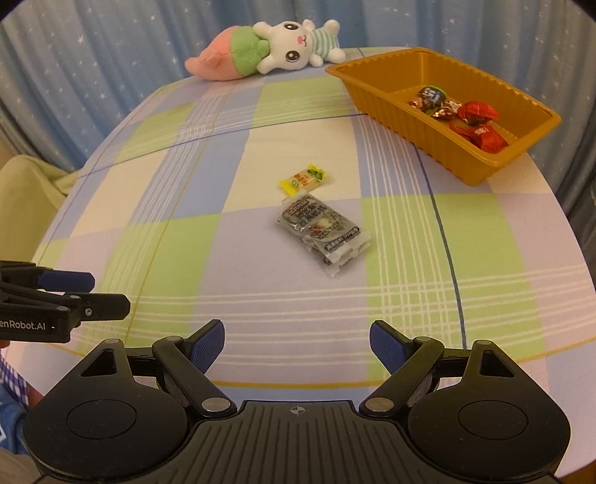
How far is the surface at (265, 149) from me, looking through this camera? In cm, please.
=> The surface at (265, 149) sits about 34.3 cm away.
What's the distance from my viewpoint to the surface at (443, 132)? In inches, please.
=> Somewhere near 8.1 in.
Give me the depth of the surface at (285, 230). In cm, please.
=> Its depth is about 25.9 cm.
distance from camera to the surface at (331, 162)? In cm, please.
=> The camera is 30.3 cm from the surface at (331, 162).
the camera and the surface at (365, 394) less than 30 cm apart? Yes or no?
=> yes
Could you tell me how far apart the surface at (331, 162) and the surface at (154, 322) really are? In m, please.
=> roughly 0.250 m
